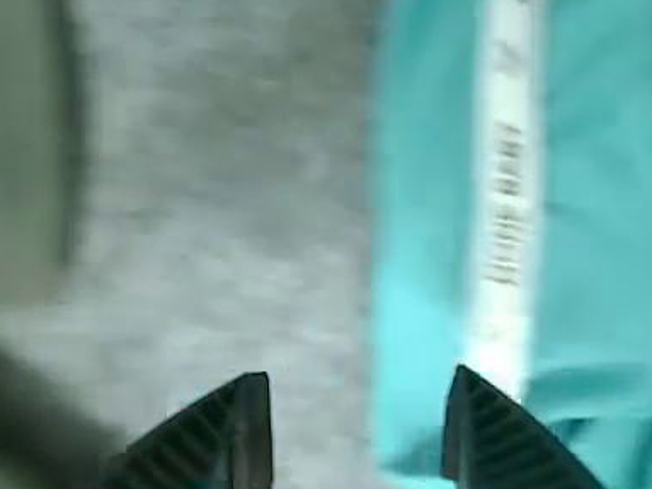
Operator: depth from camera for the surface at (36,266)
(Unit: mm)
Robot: approximately 159 millimeters
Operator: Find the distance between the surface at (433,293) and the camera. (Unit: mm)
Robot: approximately 149 millimeters
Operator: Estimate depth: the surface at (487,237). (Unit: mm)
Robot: approximately 144 millimeters
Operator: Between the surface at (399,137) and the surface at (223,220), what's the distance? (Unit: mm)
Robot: approximately 38 millimeters
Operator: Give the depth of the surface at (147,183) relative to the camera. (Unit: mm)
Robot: approximately 152 millimeters
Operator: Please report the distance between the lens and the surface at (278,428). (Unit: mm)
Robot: approximately 163 millimeters
